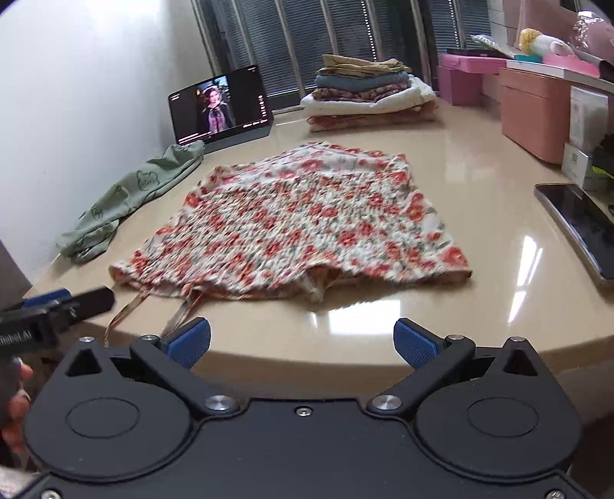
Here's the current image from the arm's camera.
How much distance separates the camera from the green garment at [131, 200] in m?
0.466

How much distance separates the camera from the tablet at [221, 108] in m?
0.707

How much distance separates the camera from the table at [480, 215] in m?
0.240

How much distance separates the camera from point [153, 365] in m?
0.066

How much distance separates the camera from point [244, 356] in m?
0.184

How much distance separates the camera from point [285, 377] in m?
0.179

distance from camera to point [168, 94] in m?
0.738

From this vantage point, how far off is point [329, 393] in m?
0.172

